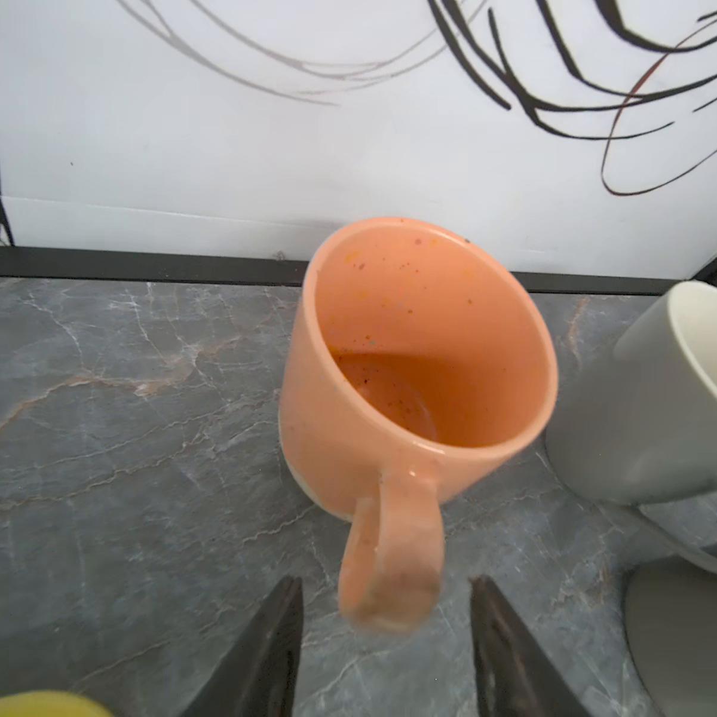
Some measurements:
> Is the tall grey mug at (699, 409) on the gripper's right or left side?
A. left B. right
B.
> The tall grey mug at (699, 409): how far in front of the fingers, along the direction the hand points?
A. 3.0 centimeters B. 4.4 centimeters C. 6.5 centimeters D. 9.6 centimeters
C.
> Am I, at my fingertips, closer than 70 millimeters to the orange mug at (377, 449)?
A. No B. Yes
B.
